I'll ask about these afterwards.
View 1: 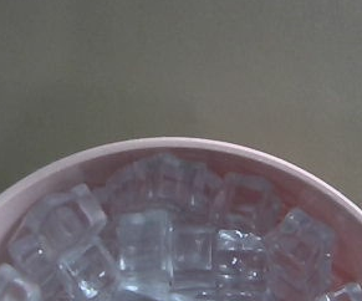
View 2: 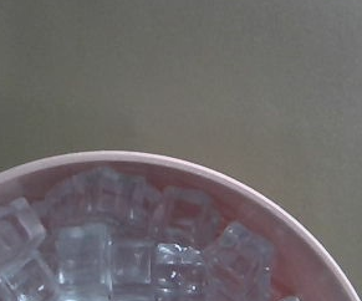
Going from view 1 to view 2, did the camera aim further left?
no
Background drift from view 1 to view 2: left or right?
left
